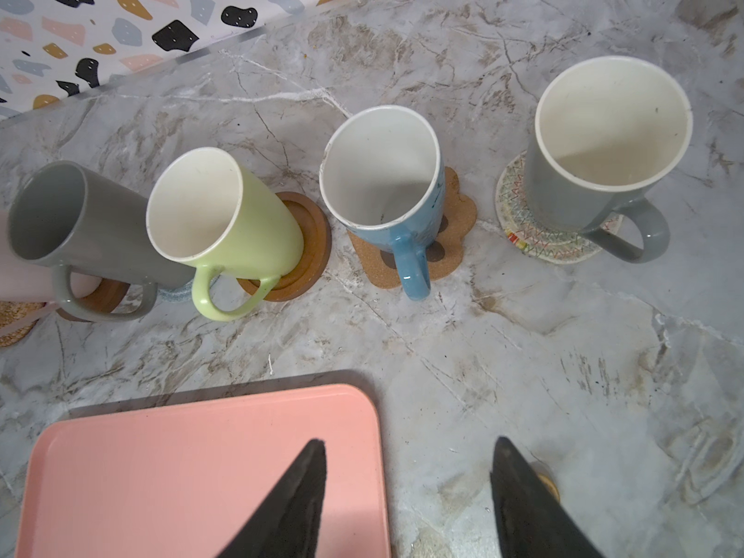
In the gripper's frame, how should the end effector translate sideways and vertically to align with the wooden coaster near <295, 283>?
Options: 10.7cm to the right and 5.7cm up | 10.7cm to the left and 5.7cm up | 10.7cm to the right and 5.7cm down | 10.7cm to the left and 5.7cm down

10.7cm to the left and 5.7cm down

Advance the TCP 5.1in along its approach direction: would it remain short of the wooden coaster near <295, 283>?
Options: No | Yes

Yes

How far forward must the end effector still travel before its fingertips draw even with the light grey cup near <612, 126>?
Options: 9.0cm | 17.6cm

17.6cm

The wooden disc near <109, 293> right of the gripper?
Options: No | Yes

No

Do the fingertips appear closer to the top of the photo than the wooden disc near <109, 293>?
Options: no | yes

no

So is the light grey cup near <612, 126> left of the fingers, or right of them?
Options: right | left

right

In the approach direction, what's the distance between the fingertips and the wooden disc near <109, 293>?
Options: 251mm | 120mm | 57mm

251mm

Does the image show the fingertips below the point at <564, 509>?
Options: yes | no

no

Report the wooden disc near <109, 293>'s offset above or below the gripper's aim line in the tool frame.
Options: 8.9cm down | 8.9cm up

8.9cm down

